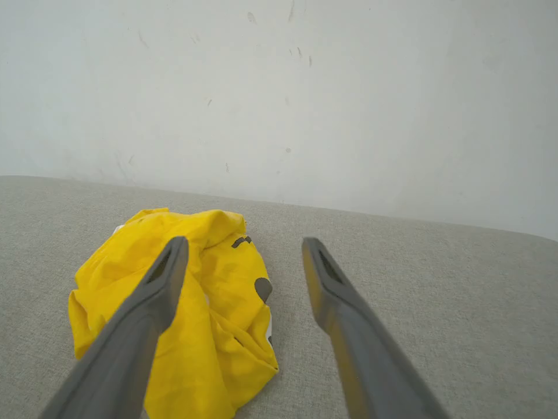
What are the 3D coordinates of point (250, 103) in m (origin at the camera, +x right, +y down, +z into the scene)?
(-0.052, -0.194, 0.523)

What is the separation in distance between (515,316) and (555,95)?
37.8 cm

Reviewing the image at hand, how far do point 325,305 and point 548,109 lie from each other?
58.3 cm

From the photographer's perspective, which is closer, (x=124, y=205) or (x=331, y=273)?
(x=331, y=273)

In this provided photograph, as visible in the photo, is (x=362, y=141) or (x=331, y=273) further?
(x=362, y=141)

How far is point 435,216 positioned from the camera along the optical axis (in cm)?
58.6

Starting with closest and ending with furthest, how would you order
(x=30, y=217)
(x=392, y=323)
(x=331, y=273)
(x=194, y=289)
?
1. (x=331, y=273)
2. (x=194, y=289)
3. (x=392, y=323)
4. (x=30, y=217)

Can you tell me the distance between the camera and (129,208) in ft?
1.302

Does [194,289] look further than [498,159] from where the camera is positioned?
No

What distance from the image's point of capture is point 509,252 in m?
0.387

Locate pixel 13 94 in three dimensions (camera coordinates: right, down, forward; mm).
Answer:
(-612, -267, 584)

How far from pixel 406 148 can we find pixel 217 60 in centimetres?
36.5

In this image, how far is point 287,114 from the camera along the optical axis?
0.525m

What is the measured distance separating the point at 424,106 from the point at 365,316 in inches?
19.84

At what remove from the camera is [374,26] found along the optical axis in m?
0.442

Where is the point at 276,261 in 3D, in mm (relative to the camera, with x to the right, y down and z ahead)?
(-4, 57, 313)

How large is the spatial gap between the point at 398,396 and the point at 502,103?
563mm

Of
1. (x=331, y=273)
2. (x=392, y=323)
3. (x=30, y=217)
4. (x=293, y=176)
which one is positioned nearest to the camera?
(x=331, y=273)

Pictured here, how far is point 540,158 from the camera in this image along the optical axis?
0.506 m

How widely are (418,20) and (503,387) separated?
18.03 inches

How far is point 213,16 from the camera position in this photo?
0.459 meters

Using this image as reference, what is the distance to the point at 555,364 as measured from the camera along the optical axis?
0.239 m

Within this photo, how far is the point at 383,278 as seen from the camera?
1.007 ft
